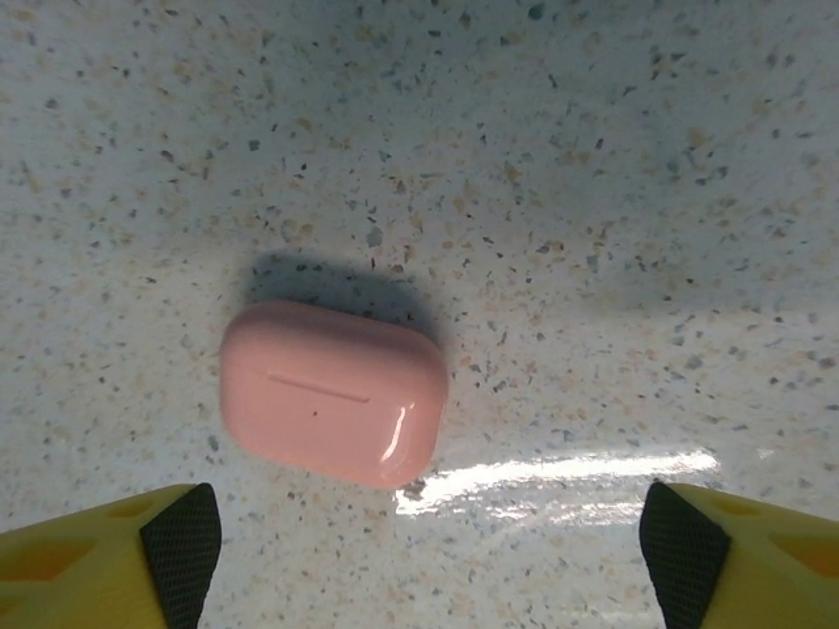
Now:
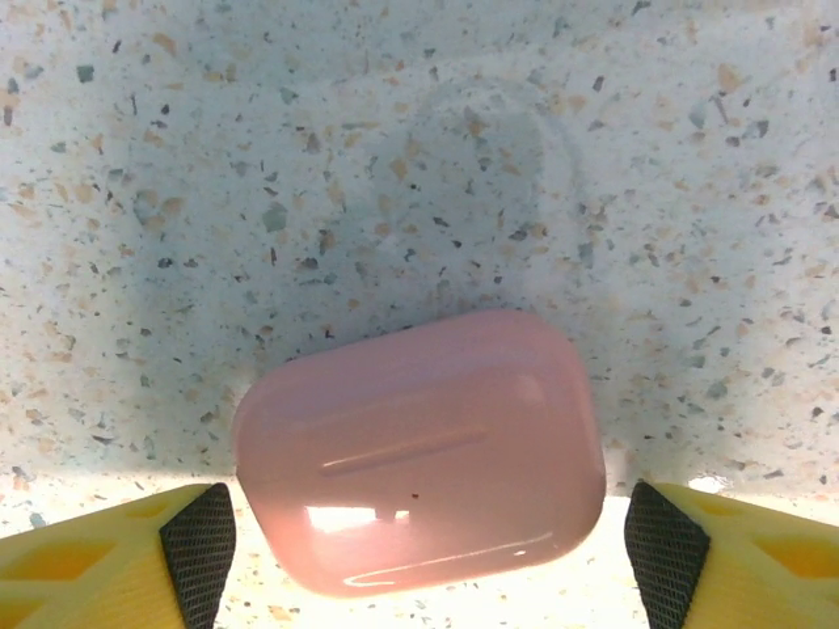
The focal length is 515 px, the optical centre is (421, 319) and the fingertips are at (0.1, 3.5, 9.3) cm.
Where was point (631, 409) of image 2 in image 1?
[628, 375]
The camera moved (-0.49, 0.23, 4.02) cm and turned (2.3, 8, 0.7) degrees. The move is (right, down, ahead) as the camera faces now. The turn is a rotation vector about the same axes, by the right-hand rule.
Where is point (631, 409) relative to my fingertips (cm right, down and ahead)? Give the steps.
Match in image 1: (628, 375)
Lens distortion: small
Corrected for the turn = (628, 375) rotated by (-2.3, -8, -0.7) degrees = (550, 391)
Parallax in x = 550 - 631 = -81 px
Pixels from centre = 550 - 421 = 129 px
Depth = (focal length * move right - pixels from centre * move ahead) / parallax = (515 * (-0.49) - 129 * 4.02) / (-81) = (-252.35 - 518.58) / (-81) = -770.93 / (-81) = 9.5 cm
Right of the camera = (x - centre x) * depth / focal length = (631 - 421) * 9.5 / 515 = 3.9 cm
Down from the camera = (y - centre y) * depth / focal length = (409 - 319) * 9.5 / 515 = 1.7 cm
From the fingertips = (right, down, depth) - fingertips = (3.9, 1.7, 9.5) - (0.1, 3.5, 9.3) = (3.8, -1.8, 0.2) cm
Would closing now pinch that exact spot? maybe
